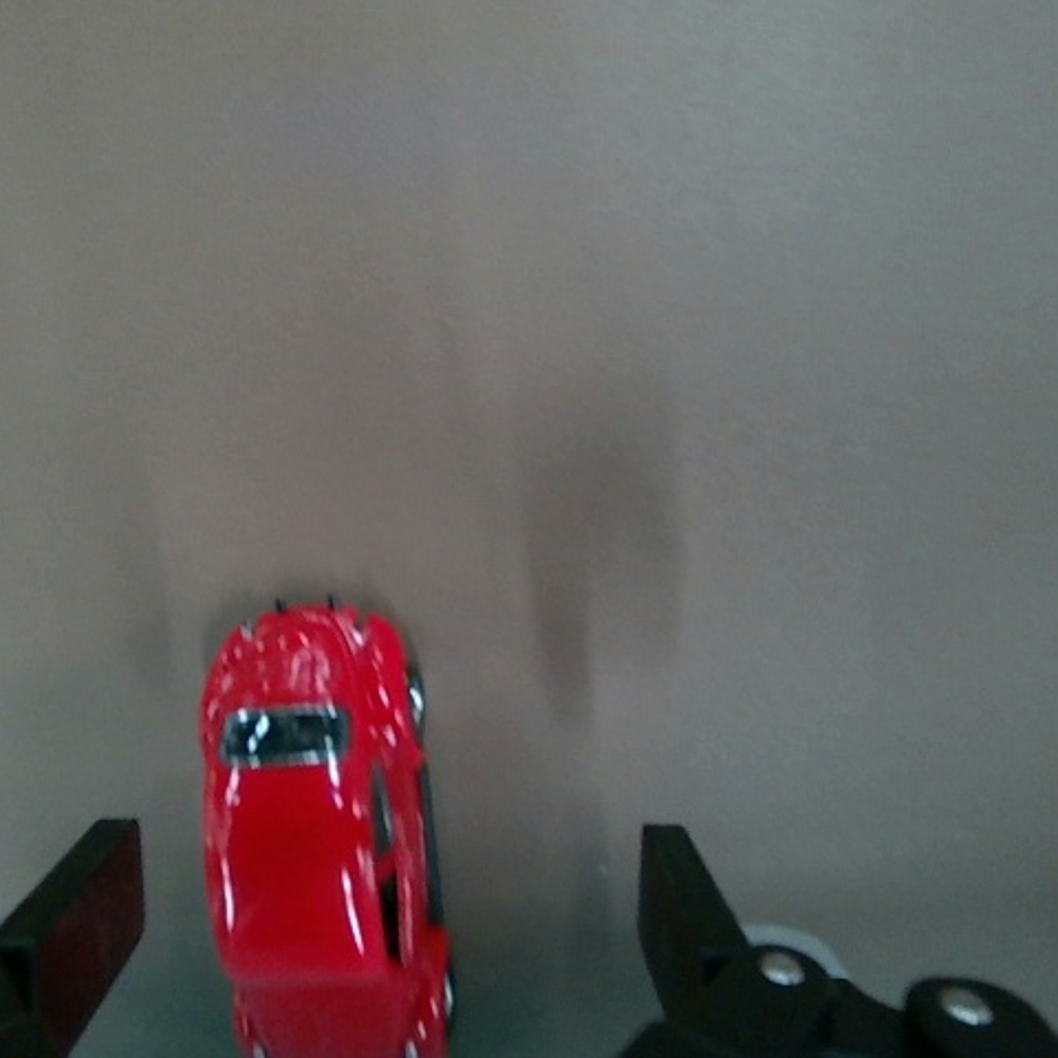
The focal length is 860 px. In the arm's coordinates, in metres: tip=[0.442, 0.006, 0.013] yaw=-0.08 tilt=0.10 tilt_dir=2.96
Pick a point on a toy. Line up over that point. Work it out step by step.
Toy: pixel (314, 862)
Where the gripper would land: (399, 842)
Gap right in the image ≈ -0.012 m
Gap up in the image ≈ 0.003 m
Image right, in the arm's axes = (cos(yaw), sin(yaw)) = (cos(-0.08), sin(-0.08)) = (0.997, -0.080)
Image up, in the arm's axes = (-sin(yaw), cos(yaw)) = (0.080, 0.997)
Move = gap right · image right + gap up · image up = -0.012 · (0.997, -0.080) + 0.003 · (0.080, 0.997) = (-0.012, 0.004) m
New position = tip + move = (0.442, 0.006) + (-0.012, 0.004) = (0.430, 0.010) m
Distance to move = √((-0.012)² + 0.004²) = 0.013 m
Lined up already (within 0.02 m)? 0.013 < 0.02, so yes
